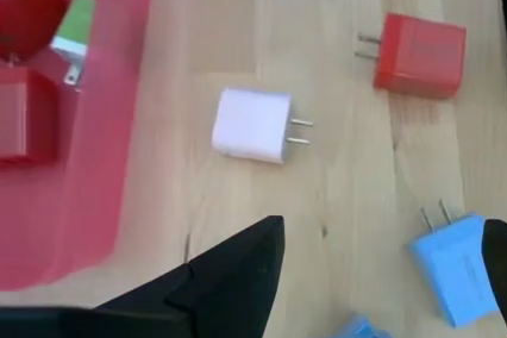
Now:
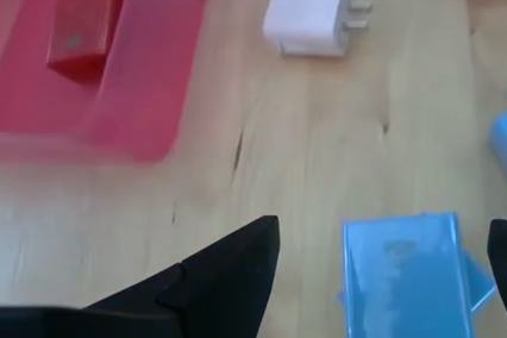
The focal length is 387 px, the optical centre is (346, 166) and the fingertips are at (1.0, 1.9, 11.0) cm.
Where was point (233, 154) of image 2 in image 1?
[182, 251]
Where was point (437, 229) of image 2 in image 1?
out of view
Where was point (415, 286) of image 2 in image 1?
out of view
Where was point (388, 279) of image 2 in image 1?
out of view
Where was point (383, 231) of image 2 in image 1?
out of view
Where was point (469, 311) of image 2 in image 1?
out of view
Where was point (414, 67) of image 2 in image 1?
[347, 176]
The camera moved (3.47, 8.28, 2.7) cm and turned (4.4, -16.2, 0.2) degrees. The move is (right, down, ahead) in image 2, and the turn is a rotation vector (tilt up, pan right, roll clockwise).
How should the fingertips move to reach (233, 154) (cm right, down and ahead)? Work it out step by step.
In image 1: (182, 251)
Lens distortion: small
Without the rotation = (182, 251) rotated by (-4.4, 16.2, -0.2) degrees = (299, 276)
Parallax in y = 276 - 154 = 122 px
Pixels from centre = 276 - 166 = 110 px
Depth = (focal length * move down - pixels from centre * move ahead) / parallax = (387 * 8.28 - 110 * 2.7) / 122 = (3204.36 - 297) / 122 = 2907.36 / 122 = 23.8 cm
Right of the camera = (x - centre x) * depth / focal length = (233 - 346) * 23.8 / 387 = -6.9 cm
Down from the camera = (y - centre y) * depth / focal length = (154 - 166) * 23.8 / 387 = -0.7 cm
Offset = (right, down, depth) - fingertips = (-6.9, -0.7, 23.8) - (1.0, 1.9, 11.0) = (-7.9, -2.6, 12.8) cm
Between the fingers? no
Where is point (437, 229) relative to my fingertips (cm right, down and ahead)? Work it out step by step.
In image 1: out of view, so can't triangulate
Depth by eye ~ 14.1 cm
Right of the camera = (x - centre x) * depth / focal length = (437 - 346) * 14.1 / 387 = 3.3 cm
Down from the camera = (y - centre y) * depth / focal length = (229 - 166) * 14.1 / 387 = 2.3 cm
Offset = (right, down, depth) - fingertips = (3.3, 2.3, 14.1) - (1.0, 1.9, 11.0) = (2.3, 0.4, 3.1) cm
Between the fingers? no
